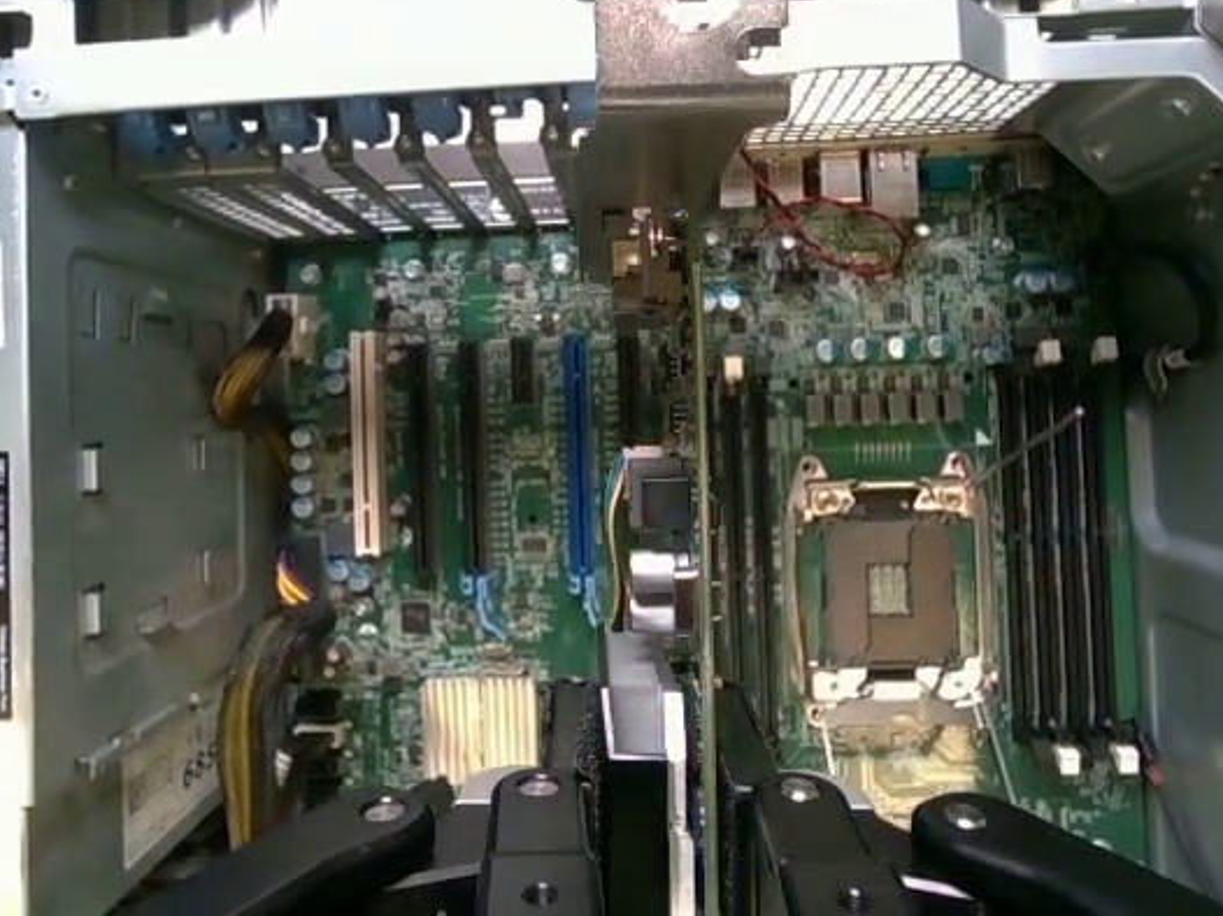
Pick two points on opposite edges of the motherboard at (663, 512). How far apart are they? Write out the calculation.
True span ≈ 32.3 cm
Opposite edges: (287, 523), (1124, 500)
Span in the image = sqrt((1124 - 287)^2 + (523 - 500)^2) = 837 px
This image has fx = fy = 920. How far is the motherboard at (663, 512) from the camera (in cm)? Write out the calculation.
Distance from the camera = focal length * true span / span in the image = 920 * 32.3 / 837 = 35.5 cm
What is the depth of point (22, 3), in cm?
25.8
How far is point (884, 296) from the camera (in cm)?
35.3
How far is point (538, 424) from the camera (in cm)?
36.0
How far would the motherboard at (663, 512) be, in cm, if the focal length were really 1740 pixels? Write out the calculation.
Distance from the camera = focal length * true span / span in the image = 1740 * 32.3 / 837 = 67.1 cm
